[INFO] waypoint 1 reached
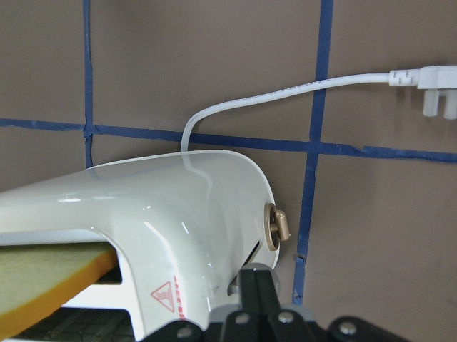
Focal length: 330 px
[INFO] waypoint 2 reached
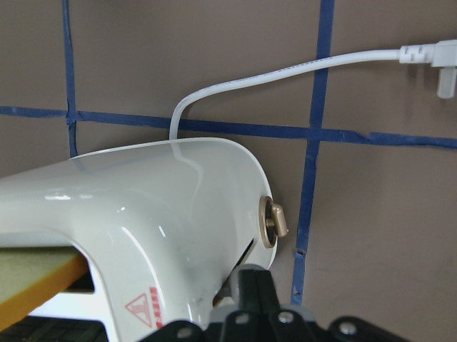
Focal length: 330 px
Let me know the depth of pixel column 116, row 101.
12.6 inches
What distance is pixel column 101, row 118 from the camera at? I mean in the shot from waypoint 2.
13.0 inches
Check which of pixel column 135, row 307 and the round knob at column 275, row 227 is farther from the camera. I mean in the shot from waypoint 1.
the round knob at column 275, row 227
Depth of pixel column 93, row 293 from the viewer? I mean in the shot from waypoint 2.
6.6 inches
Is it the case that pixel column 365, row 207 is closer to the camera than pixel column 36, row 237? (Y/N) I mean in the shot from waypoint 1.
N
